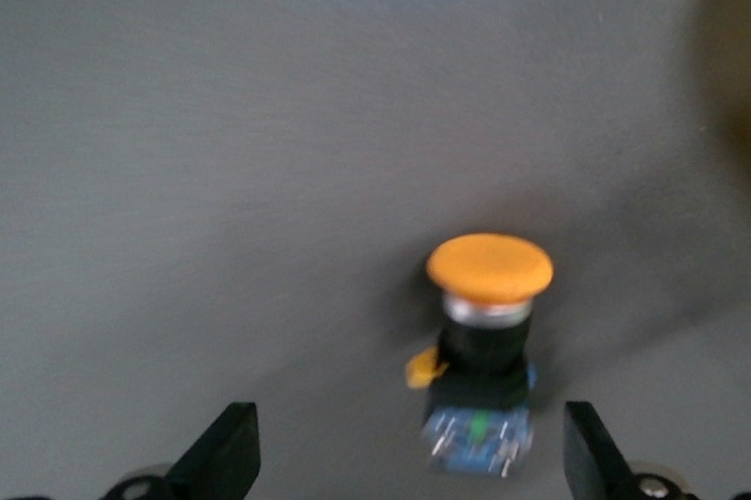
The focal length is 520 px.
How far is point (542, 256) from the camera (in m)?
0.176
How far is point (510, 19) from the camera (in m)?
0.165
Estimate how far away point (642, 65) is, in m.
0.167
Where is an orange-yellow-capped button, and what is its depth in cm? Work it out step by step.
Pixel: (487, 268)
Edges: (428, 268), (552, 268)
Span in pixels = 552 − 428 = 124 px
Real span ≈ 4.1 cm
Depth = focal length × real span ÷ span in pixels = 520 × 4.1 ÷ 124 = 17.2 cm
